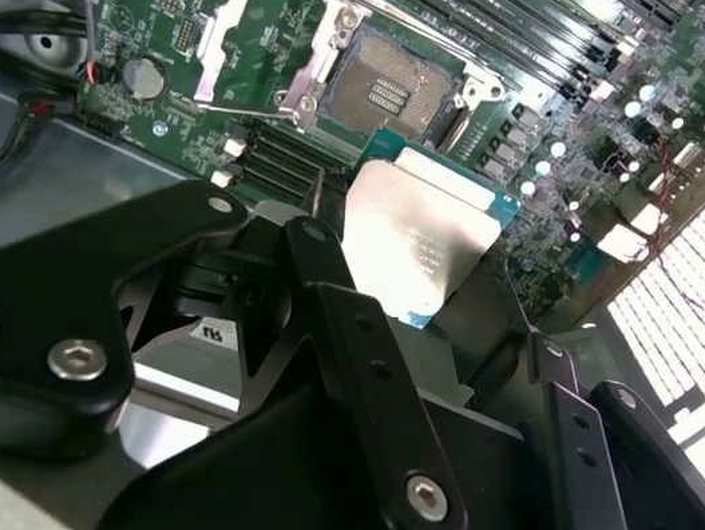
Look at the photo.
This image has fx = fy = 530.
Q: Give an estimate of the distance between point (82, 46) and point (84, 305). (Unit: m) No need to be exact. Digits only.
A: 0.27
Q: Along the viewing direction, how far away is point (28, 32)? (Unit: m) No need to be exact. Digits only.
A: 0.27
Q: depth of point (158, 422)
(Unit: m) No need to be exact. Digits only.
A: 0.31
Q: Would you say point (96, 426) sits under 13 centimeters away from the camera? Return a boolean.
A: true
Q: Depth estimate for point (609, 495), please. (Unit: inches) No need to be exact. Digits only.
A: 3
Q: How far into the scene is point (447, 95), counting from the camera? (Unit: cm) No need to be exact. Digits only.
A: 27
